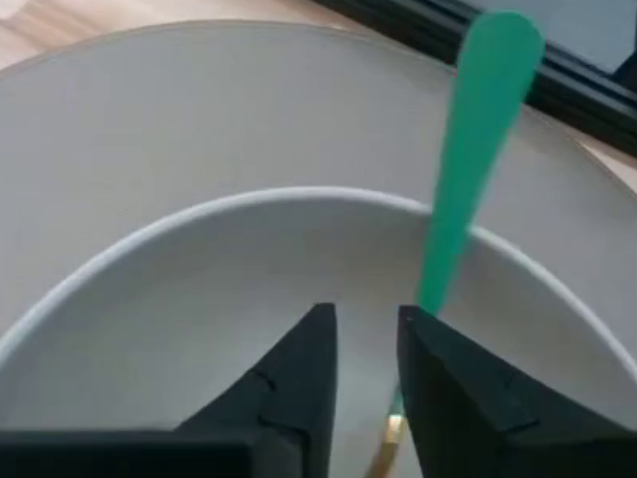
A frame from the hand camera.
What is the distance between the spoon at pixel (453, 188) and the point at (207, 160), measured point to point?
11.2 cm.
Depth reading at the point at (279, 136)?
21.4 cm.
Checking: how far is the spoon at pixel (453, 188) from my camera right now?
12.0 cm.
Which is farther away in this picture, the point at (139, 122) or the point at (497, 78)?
The point at (139, 122).
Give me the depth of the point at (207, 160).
20.1 cm.
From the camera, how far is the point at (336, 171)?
21.3 cm.
